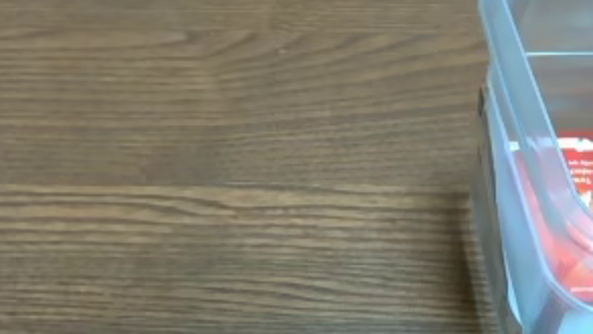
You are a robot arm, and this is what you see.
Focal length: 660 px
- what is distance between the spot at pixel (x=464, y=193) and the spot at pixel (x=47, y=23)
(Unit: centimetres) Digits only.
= 26.0
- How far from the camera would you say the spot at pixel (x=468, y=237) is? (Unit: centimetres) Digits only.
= 27.4
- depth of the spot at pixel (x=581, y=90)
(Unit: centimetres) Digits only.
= 26.6
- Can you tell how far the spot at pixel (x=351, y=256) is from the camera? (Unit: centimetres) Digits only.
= 26.9
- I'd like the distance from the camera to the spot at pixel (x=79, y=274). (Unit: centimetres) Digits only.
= 26.7
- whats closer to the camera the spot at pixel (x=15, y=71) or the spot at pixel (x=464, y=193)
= spot at pixel (x=464, y=193)
